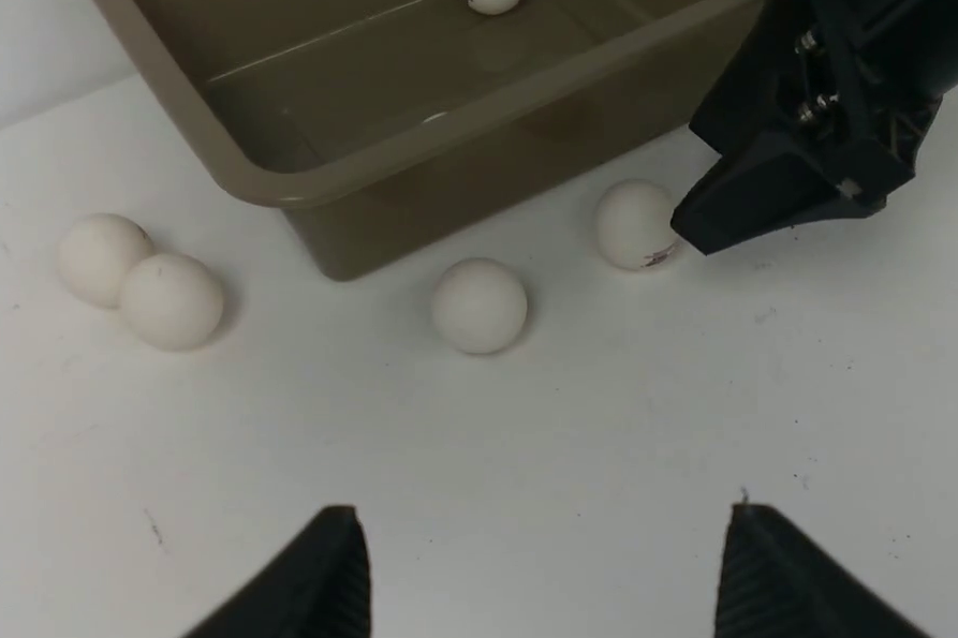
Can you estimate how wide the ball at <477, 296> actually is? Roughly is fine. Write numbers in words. Four centimetres
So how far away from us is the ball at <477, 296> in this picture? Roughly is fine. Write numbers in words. Thirty-eight centimetres
